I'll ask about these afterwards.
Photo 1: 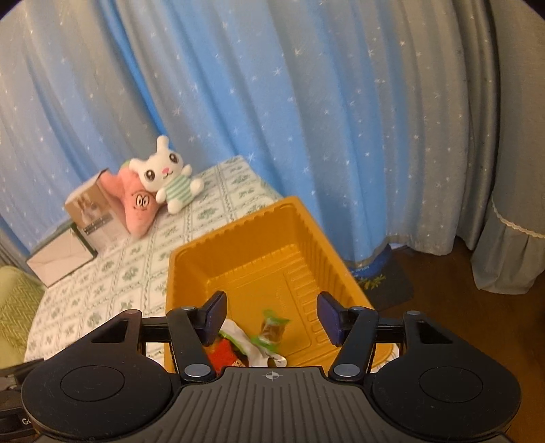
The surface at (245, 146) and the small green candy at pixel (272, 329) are 680 mm apart.
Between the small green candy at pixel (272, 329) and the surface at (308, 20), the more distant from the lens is the surface at (308, 20).
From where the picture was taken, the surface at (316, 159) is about 860 mm away.
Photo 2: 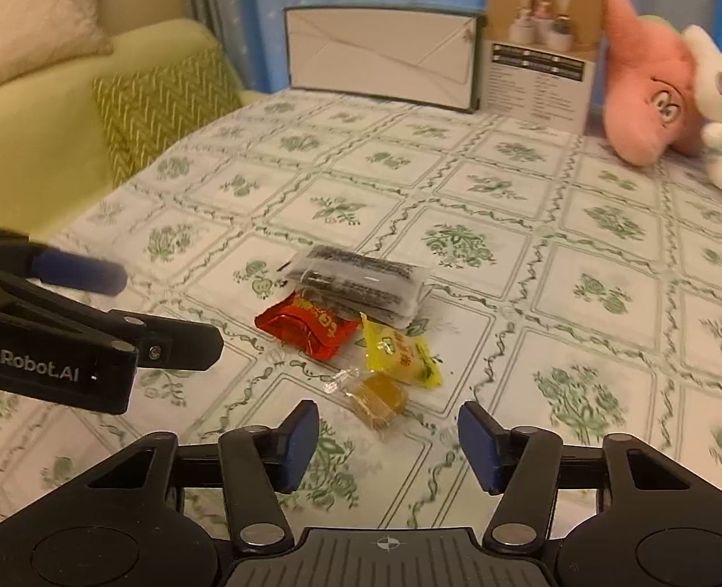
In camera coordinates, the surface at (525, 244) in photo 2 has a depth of 282 mm.
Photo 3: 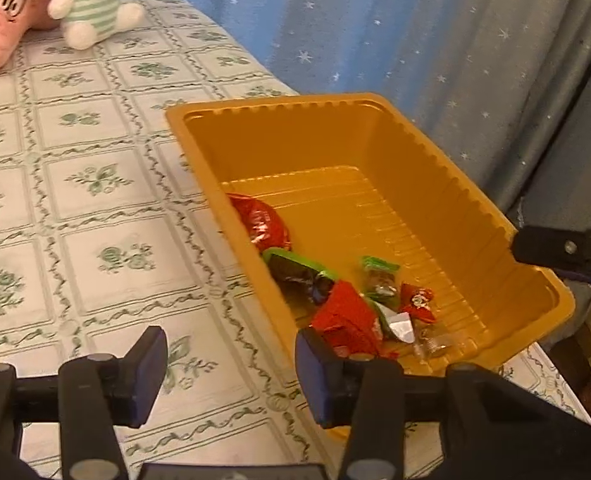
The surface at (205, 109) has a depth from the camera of 352 mm.
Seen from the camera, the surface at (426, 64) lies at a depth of 1049 mm.
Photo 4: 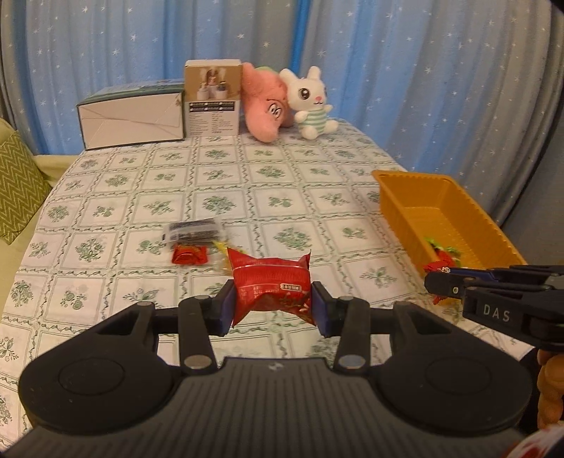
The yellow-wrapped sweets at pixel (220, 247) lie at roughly 324 mm from the camera.
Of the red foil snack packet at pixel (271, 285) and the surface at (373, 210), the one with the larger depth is the surface at (373, 210).
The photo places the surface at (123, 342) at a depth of 61 mm.
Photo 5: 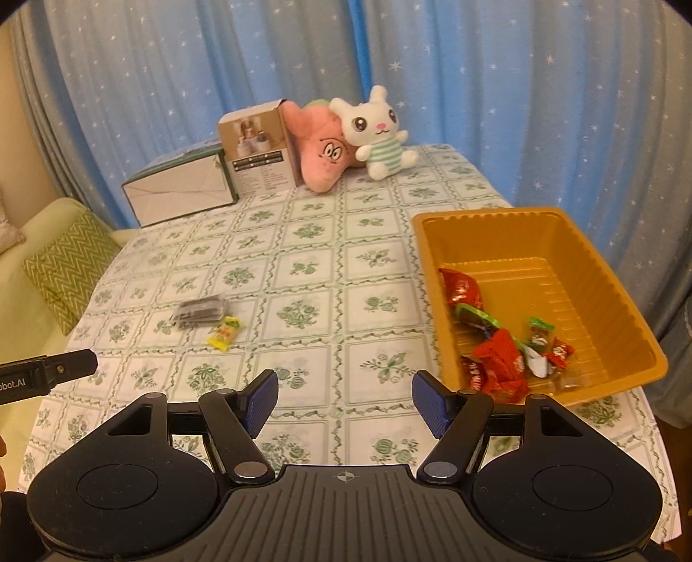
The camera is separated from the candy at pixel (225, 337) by 365 mm.
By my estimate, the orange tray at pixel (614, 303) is 246 mm from the camera.
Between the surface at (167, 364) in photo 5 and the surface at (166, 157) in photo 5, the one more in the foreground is the surface at (167, 364) in photo 5.
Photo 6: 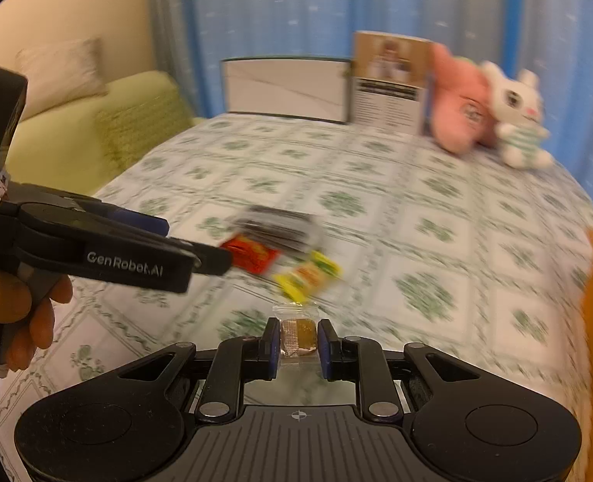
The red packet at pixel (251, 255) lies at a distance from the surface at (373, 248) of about 105 mm.
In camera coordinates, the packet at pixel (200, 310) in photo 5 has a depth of 391 mm.
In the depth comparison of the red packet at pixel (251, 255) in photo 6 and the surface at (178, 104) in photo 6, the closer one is the red packet at pixel (251, 255) in photo 6.
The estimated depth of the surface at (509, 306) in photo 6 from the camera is 186 mm.
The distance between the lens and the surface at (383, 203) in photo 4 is 425 mm.
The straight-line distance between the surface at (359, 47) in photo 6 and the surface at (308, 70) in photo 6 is 104 mm.
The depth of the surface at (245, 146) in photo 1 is 819 mm.
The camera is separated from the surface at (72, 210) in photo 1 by 546 mm.
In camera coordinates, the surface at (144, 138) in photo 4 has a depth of 555 mm.
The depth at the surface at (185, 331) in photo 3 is 287 mm.
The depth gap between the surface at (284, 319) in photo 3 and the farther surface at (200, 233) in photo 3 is 113 mm.
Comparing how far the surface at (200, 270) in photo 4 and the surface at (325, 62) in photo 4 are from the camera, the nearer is the surface at (200, 270) in photo 4.
